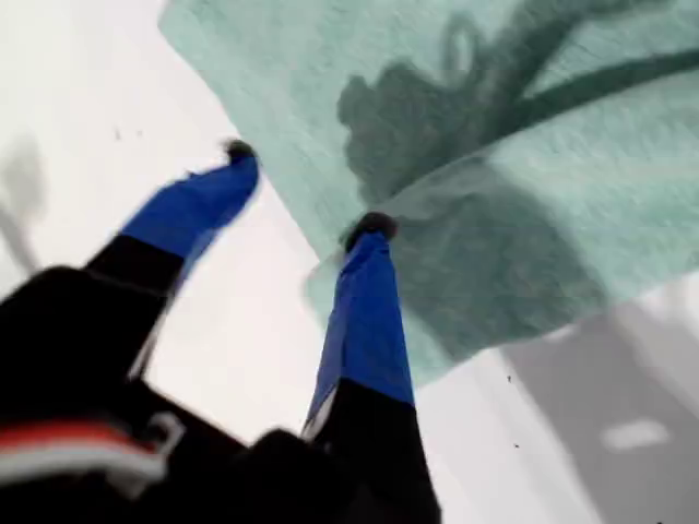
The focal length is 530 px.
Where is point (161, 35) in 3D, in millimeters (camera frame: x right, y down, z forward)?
(-84, -104, 246)

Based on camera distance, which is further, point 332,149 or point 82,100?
point 82,100

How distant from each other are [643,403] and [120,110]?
0.271m

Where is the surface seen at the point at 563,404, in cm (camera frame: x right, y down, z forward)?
(7.6, 5.0, 18.9)

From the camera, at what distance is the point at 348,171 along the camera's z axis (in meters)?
0.211

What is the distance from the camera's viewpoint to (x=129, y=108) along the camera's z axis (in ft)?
0.913

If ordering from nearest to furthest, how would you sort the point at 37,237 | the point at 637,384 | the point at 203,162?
1. the point at 637,384
2. the point at 203,162
3. the point at 37,237

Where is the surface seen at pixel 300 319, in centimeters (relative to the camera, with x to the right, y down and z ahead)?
(-2.2, 2.7, 25.6)

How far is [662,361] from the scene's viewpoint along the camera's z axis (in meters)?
0.164

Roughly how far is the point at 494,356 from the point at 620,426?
46 mm

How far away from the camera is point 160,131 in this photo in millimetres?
270

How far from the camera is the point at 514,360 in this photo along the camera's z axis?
0.194 meters

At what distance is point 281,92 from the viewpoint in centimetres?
21.8

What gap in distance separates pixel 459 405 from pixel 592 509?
0.058 meters

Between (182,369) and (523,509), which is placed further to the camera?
(182,369)

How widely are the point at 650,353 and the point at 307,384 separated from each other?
157 mm

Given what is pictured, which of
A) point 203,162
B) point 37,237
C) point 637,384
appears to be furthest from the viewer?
point 37,237

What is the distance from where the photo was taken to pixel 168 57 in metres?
0.248

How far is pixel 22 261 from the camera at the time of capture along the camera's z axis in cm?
42.7

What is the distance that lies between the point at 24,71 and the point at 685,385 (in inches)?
14.69

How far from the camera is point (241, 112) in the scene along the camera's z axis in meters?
0.234

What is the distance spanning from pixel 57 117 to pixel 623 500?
346 mm
